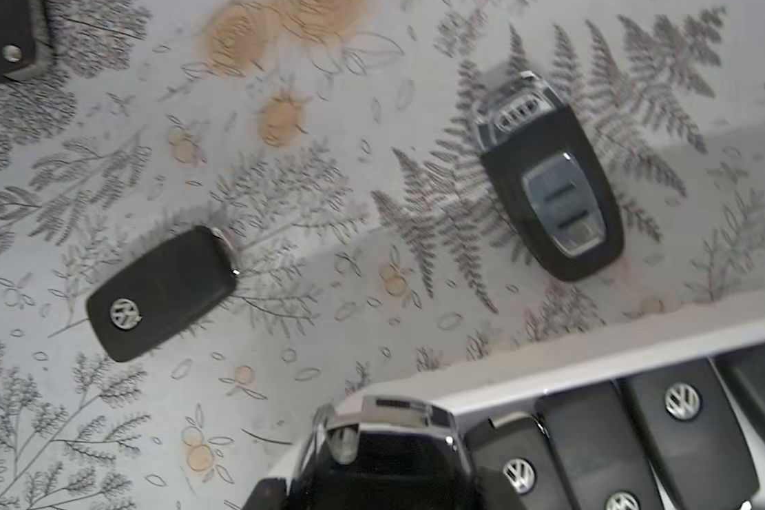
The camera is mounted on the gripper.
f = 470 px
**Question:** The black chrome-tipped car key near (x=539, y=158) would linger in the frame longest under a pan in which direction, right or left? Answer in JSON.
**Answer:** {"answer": "right"}

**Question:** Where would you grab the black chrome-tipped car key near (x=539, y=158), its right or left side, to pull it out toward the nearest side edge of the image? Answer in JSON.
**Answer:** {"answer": "right"}

